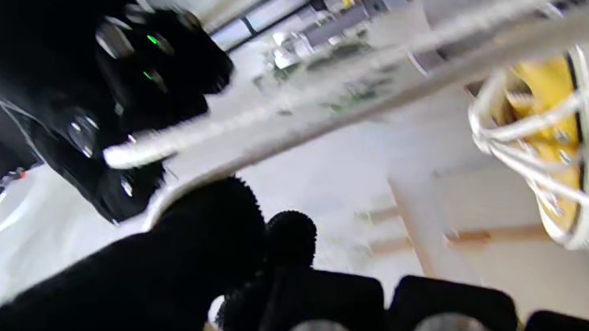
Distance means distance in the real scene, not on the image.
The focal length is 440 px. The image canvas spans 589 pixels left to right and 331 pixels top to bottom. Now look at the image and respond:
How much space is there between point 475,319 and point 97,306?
5.8cm

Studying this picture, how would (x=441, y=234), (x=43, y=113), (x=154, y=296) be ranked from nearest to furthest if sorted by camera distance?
(x=154, y=296)
(x=43, y=113)
(x=441, y=234)

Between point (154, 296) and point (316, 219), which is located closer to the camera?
point (154, 296)

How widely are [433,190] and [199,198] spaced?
1.652ft

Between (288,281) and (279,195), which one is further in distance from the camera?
(279,195)

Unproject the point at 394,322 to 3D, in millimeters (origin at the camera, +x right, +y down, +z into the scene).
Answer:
(17, 26, 71)

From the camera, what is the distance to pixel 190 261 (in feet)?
0.234

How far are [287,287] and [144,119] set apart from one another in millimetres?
133

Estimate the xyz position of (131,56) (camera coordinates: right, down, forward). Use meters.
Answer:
(-0.070, -0.046, 0.196)

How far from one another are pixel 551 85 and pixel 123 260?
27.5 cm

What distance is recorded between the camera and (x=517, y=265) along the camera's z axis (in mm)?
426

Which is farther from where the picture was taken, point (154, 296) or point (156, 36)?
point (156, 36)

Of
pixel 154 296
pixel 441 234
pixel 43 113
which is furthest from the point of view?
pixel 441 234

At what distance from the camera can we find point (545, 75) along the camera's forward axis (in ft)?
0.872

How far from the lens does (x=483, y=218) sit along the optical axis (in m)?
0.487

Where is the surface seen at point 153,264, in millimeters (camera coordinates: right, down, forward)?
(-22, 16, 69)

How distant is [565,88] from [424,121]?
1.303ft

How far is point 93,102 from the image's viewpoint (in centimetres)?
17.9

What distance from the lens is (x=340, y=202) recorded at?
0.588 meters

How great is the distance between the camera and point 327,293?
0.076 m

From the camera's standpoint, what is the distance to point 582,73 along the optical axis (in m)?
0.248

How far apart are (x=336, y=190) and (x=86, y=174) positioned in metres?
0.442

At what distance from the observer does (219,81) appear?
0.221 metres
